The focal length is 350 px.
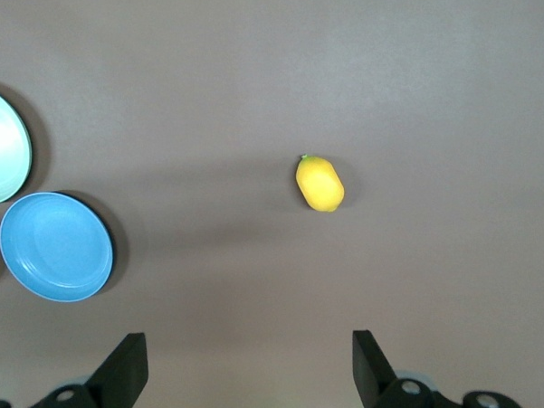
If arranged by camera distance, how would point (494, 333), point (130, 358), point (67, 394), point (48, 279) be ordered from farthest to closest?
point (48, 279), point (494, 333), point (130, 358), point (67, 394)

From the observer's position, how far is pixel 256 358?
63.4 cm

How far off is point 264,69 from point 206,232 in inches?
10.72

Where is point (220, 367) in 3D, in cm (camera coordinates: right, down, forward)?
(-9.6, 30.5, 64.6)

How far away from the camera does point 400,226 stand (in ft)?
1.81

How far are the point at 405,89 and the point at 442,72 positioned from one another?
0.05m

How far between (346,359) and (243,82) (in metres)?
0.50

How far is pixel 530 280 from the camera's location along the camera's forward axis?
553 millimetres

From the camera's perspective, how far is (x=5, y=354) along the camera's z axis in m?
0.68

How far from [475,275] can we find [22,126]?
0.77 m

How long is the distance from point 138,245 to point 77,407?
1.754ft

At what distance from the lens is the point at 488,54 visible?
48.2cm

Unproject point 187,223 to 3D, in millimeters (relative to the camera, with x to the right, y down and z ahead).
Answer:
(-140, 33, 584)

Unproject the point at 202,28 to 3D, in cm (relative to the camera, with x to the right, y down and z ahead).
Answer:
(-10.1, -25.5, 50.9)

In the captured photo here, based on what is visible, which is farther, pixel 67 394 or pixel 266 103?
pixel 266 103

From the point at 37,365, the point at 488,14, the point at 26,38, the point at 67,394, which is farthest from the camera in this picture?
the point at 37,365

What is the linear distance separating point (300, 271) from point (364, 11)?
0.40 m

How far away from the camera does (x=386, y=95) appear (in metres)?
0.51

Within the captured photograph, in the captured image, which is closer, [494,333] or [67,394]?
[67,394]

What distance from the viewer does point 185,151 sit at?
21.84 inches

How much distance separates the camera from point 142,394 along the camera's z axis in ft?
2.22

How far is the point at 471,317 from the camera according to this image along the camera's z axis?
577mm

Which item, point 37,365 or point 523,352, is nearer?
point 523,352
